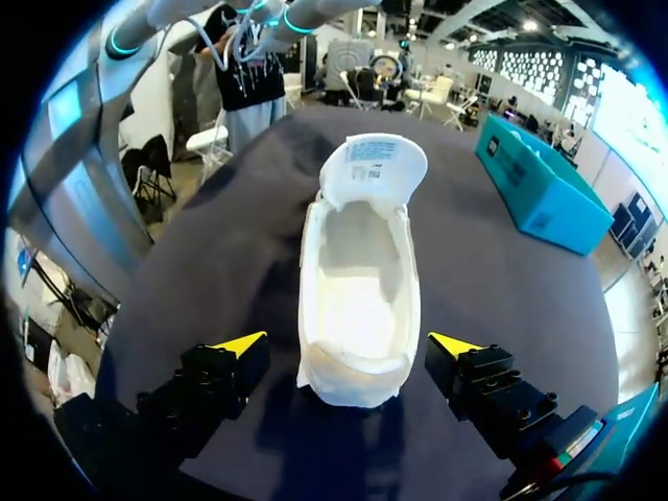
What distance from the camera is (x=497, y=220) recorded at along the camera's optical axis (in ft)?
1.135

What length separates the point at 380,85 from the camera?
214.5cm

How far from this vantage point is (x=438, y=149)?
51.8 centimetres

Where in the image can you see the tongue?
(373,166)

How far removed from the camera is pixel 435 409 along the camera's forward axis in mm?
166

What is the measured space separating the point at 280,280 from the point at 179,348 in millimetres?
153

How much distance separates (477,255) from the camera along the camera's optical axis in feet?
0.948

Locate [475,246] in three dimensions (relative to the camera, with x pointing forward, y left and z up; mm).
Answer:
(299, -195, 15)

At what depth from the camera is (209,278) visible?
23.8cm

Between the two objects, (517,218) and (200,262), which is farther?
(517,218)

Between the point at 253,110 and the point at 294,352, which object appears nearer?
the point at 294,352

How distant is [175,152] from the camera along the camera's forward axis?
1905 millimetres

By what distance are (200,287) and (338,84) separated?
3143 mm

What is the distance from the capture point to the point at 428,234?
0.308 meters

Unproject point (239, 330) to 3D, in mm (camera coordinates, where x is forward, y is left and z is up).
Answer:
(204, 116, -78)

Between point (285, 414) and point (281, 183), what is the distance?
0.350 m

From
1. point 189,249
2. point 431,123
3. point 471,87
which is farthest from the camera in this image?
point 471,87

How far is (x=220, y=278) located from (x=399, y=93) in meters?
3.463
